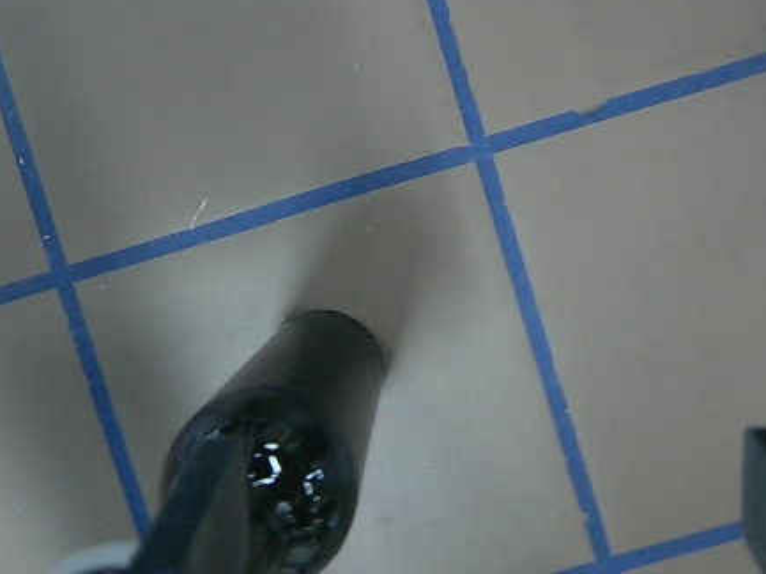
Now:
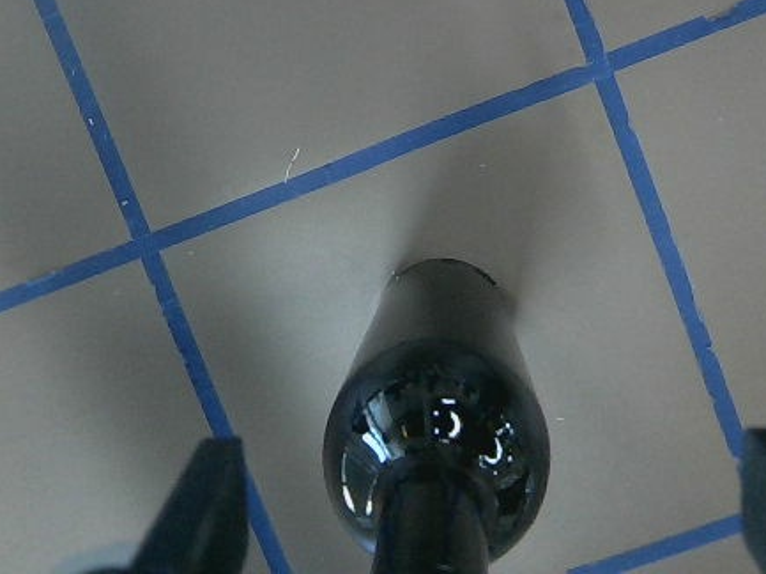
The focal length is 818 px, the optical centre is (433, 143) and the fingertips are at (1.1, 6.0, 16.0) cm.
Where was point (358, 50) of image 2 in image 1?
[265, 116]
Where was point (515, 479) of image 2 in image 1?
[317, 517]
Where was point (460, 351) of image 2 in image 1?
[290, 404]
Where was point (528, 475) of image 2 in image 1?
[331, 512]
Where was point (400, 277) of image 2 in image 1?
[287, 324]
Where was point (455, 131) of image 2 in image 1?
[347, 196]
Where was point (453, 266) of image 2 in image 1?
[335, 318]
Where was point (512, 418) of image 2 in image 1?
[324, 466]
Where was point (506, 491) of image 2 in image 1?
[307, 524]
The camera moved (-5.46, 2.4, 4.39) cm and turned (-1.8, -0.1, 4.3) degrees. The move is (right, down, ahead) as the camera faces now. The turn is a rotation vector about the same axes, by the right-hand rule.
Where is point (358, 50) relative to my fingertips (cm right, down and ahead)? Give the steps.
Match in image 1: (265, 116)
Lens distortion: small
With the camera's turn undone = (265, 116) rotated by (1.8, 0.1, -4.3) degrees = (264, 103)
Parallax in x = 264 - 358 = -94 px
Pixels from centre = 264 - 433 = -169 px
Depth = (focal length * move right - pixels from centre * move ahead) / parallax = (818 * (-5.46) - (-169) * 4.39) / (-94) = (-4466.28 - (-741.91)) / (-94) = -3724.37 / (-94) = 39.6 cm
Right of the camera = (x - centre x) * depth / focal length = (358 - 433) * 39.6 / 818 = -3.6 cm
Down from the camera = (y - centre y) * depth / focal length = (50 - 143) * 39.6 / 818 = -4.5 cm
From the fingertips = (right, down, depth) - fingertips = (-3.6, -4.5, 39.6) - (1.1, 6.0, 16.0) = (-4.7, -10.5, 23.6) cm
Between the fingers? no
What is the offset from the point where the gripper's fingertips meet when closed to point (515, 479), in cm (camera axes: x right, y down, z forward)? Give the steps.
Match in image 1: (317, 517)
Lens distortion: small
With the camera's turn undone = (317, 517) rotated by (1.8, 0.1, -4.3) degrees = (347, 494)
Parallax in x = 347 - 515 = -168 px
Pixels from centre = 347 - 433 = -86 px
Depth = (focal length * move right - pixels from centre * move ahead) / parallax = (818 * (-5.46) - (-86) * 4.39) / (-168) = (-4466.28 - (-377.54)) / (-168) = -4088.74 / (-168) = 24.3 cm
Right of the camera = (x - centre x) * depth / focal length = (515 - 433) * 24.3 / 818 = 2.4 cm
Down from the camera = (y - centre y) * depth / focal length = (479 - 143) * 24.3 / 818 = 10.0 cm
From the fingertips = (right, down, depth) - fingertips = (2.4, 10.0, 24.3) - (1.1, 6.0, 16.0) = (1.3, 4.0, 8.3) cm
Between the fingers? no
